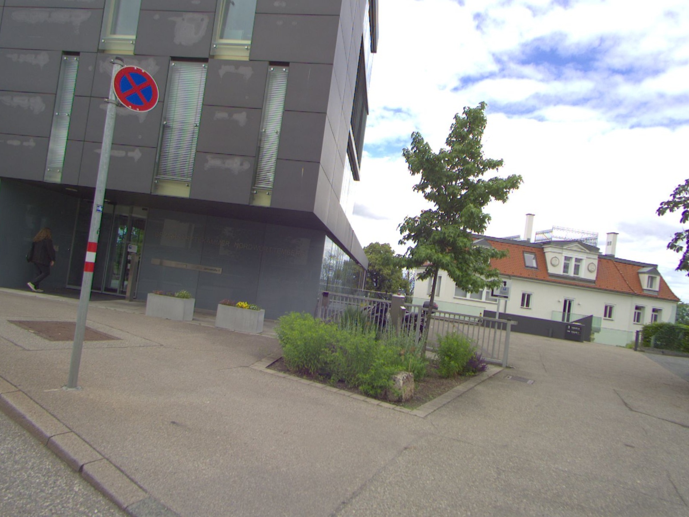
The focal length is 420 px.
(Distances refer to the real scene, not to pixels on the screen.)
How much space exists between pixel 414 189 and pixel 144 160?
20.9ft

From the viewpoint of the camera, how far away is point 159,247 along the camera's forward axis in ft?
43.3

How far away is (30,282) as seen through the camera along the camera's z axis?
1130cm

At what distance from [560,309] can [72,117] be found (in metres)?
36.7

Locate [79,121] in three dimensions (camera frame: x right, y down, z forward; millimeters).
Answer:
(-6500, -3241, 10620)

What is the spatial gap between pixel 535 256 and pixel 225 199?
109ft

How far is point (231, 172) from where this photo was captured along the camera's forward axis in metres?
9.76

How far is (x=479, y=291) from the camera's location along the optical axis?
9.46m

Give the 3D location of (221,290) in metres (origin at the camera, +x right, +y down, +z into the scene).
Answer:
(-3.74, 0.94, 12.99)

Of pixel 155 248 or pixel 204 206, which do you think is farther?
pixel 155 248

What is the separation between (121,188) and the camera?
10.2 metres

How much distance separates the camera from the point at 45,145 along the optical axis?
1071 cm

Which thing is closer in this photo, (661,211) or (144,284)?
(661,211)

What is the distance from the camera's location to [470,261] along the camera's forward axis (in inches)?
332

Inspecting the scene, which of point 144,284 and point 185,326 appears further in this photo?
point 144,284

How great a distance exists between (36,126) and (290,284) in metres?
7.54

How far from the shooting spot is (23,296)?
34.2 ft

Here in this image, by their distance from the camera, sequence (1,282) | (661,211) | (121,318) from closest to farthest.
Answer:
(121,318) < (661,211) < (1,282)

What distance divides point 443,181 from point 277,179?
363 cm

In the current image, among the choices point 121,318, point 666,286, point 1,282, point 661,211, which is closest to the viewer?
point 121,318

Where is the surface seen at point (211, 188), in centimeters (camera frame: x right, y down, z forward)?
(-305, -153, 982)

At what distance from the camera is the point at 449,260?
25.5 feet

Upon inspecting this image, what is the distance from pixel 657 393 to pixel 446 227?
617 cm
